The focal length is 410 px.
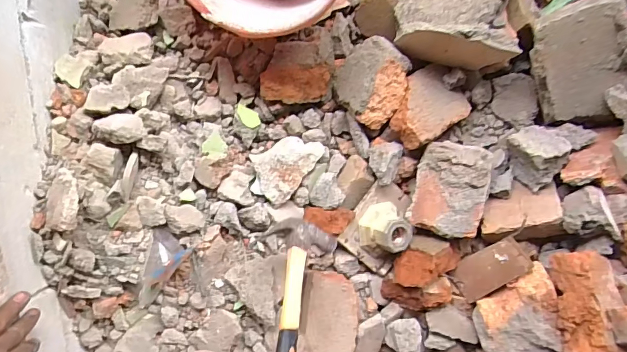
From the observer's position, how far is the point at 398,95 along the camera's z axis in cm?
64.4

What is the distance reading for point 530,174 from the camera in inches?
24.94

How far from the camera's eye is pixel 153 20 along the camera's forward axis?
0.634 metres

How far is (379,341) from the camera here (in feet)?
2.221

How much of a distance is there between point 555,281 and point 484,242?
110 millimetres

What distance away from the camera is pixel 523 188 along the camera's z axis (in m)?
0.645

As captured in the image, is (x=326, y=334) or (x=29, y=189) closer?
(x=29, y=189)

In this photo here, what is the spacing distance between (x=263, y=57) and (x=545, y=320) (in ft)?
1.928

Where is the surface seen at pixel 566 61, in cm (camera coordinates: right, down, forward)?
(35.6, -16.1, 57.8)

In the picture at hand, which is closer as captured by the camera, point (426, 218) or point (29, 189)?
point (29, 189)

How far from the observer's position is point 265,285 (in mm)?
596

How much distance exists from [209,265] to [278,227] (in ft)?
0.478

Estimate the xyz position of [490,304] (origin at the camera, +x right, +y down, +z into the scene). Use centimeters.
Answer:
(27.4, 20.0, 63.8)

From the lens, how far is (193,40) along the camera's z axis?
25.69 inches

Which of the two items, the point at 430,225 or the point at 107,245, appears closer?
the point at 107,245

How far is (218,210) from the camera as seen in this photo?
23.91 inches

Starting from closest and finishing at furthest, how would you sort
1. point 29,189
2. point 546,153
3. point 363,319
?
point 29,189
point 546,153
point 363,319

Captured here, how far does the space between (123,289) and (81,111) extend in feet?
0.840

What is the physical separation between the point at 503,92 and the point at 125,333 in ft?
2.211

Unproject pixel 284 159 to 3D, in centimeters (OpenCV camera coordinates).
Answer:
(-4.5, -2.5, 64.5)

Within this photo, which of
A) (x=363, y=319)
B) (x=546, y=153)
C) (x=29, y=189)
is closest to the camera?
(x=29, y=189)

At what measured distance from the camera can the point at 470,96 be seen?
2.187 feet

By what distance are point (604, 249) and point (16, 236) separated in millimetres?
783
